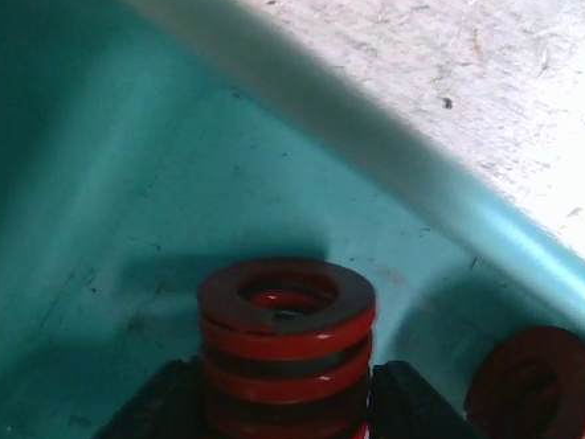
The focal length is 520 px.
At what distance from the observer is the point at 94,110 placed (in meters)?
0.092

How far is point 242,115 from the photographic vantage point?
3.64 inches

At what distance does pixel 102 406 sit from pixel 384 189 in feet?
0.242

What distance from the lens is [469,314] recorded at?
0.340ft

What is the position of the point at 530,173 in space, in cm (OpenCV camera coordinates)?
(4.7, -0.9, 10.1)

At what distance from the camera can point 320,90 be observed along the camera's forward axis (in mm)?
96

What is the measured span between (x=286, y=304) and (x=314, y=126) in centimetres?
3.4

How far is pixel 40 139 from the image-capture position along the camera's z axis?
0.095 m

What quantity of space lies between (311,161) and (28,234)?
5.6 cm

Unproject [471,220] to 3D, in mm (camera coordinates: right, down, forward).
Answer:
(35, 0, 101)

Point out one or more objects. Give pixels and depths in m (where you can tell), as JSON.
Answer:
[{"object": "teal plastic bin", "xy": [57, 177], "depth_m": 0.096}, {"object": "upright red coil spring", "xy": [285, 307]}]

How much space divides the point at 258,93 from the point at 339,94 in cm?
1.5

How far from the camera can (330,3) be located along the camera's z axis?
9.2 cm

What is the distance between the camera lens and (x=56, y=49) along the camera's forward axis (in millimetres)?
91

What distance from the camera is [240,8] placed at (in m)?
0.092
